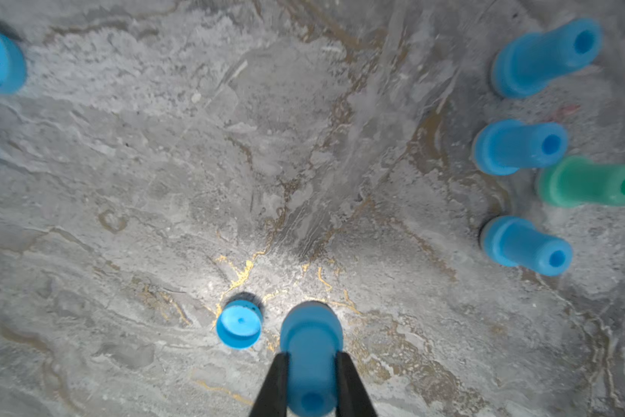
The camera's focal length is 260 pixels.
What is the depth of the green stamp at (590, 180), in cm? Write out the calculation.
True span ≈ 2.1 cm
Edges: (590, 160), (590, 204)
Span in pixels = 204 - 160 = 44 px
Distance from the camera = focal length · true span / span in pixels = 260 · 2.1 / 44 = 12.4 cm
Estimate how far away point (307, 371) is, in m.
0.081
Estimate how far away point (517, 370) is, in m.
0.174
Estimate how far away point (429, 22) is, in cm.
13.0
